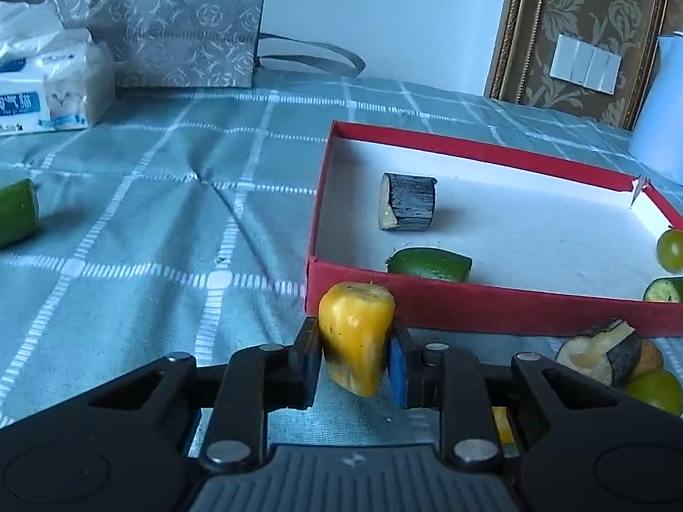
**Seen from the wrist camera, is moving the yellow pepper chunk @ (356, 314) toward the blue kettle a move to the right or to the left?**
right

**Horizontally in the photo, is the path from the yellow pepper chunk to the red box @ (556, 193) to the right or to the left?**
right

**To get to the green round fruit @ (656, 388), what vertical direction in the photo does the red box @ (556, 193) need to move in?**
down

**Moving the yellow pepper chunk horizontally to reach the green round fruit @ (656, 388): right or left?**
right

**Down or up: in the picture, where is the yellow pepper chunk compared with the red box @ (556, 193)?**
down

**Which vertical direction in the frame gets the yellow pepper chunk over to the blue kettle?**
up

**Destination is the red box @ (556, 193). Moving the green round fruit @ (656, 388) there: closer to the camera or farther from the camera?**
farther

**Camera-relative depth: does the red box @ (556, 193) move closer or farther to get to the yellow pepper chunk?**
closer

